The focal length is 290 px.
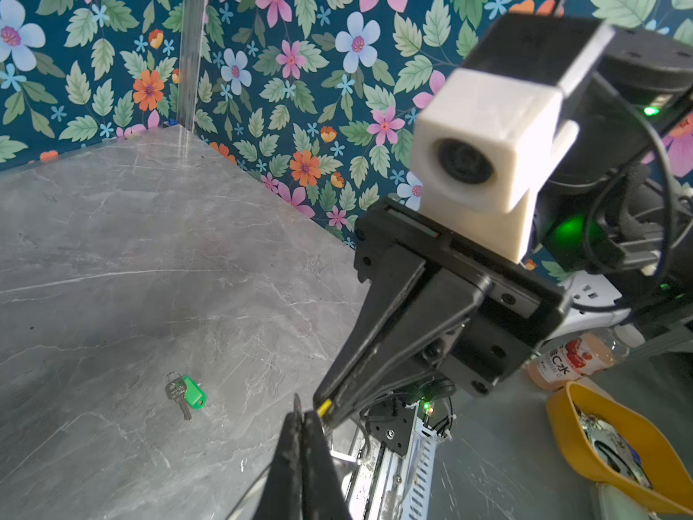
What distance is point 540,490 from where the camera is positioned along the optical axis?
542mm

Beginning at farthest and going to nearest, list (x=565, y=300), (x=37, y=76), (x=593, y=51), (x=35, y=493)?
(x=37, y=76)
(x=35, y=493)
(x=565, y=300)
(x=593, y=51)

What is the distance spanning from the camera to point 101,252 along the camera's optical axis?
418 mm

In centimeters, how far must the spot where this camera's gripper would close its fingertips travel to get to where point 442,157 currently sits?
9.5

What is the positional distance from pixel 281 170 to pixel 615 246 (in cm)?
68.5

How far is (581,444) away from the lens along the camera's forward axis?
1.911 ft

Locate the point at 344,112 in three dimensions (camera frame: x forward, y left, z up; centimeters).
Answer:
(63.9, 1.1, 29.9)

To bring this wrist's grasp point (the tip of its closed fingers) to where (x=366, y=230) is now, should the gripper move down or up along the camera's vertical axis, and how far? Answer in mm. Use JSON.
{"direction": "up", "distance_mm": 67}

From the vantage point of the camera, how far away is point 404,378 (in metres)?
0.15

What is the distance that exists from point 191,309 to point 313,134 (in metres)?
0.46

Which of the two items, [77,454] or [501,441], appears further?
[501,441]

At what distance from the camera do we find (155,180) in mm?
563

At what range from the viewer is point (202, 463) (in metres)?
0.33

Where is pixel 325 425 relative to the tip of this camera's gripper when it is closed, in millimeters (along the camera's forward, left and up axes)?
(25, -6, -11)

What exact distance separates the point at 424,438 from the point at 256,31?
80.6cm

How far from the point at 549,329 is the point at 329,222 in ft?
2.21

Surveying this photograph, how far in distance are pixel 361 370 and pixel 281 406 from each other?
0.35 metres

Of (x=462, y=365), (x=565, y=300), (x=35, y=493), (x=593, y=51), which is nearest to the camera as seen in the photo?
(x=593, y=51)

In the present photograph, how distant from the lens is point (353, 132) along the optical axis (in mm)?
654

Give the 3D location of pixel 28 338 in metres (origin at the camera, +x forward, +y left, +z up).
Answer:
(0.309, 0.401, -0.093)

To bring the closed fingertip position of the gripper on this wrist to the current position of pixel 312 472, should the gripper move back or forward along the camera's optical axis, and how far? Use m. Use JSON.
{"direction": "back", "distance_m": 0.025}

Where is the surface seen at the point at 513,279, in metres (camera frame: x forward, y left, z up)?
(0.145, -0.074, -0.008)

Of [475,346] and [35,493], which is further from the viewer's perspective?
[35,493]

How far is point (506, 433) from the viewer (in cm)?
58.3

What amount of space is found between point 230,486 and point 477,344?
344 millimetres

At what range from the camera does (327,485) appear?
0.06m
